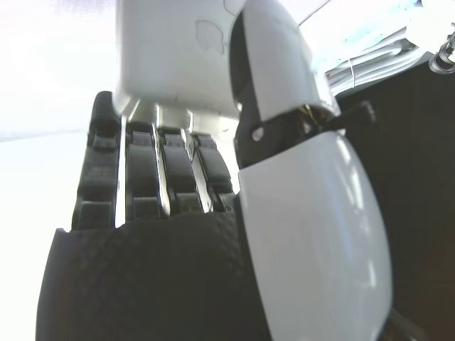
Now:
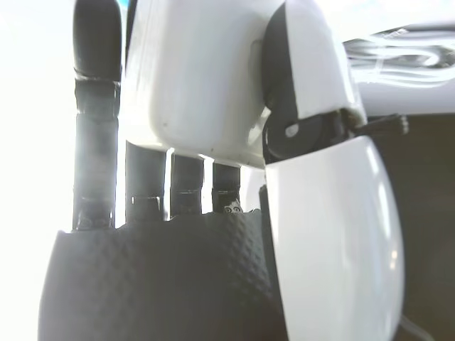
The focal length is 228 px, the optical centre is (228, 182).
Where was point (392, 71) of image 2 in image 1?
[367, 73]
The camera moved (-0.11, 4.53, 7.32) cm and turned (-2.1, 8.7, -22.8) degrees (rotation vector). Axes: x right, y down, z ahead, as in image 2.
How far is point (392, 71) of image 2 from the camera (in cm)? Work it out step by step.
Same point in image 1: (367, 73)
Lens distortion: too large to triangulate
Depth ≈ 25.4 cm
